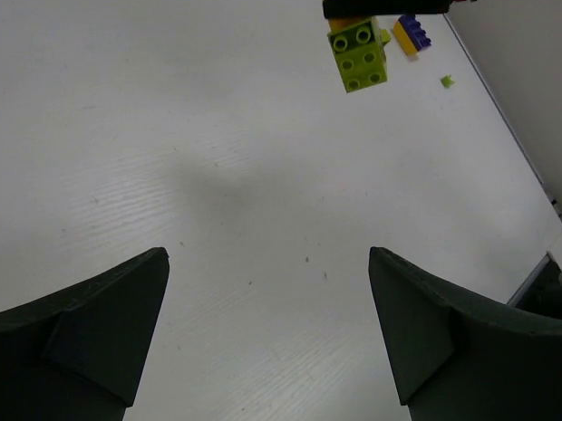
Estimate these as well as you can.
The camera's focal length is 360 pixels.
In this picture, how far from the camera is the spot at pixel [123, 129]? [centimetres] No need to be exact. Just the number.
32
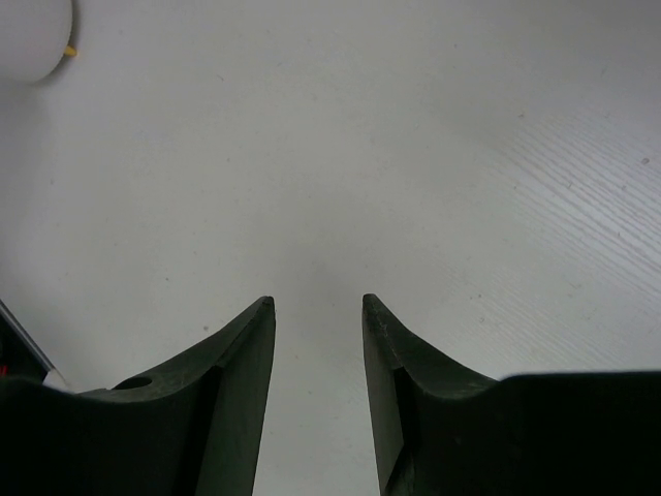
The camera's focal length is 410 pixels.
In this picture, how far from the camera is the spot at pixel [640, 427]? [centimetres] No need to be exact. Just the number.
3
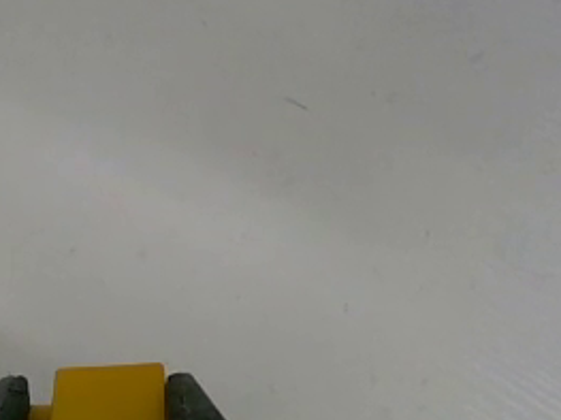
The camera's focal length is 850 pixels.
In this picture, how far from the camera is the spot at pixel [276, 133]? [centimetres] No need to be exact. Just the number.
34
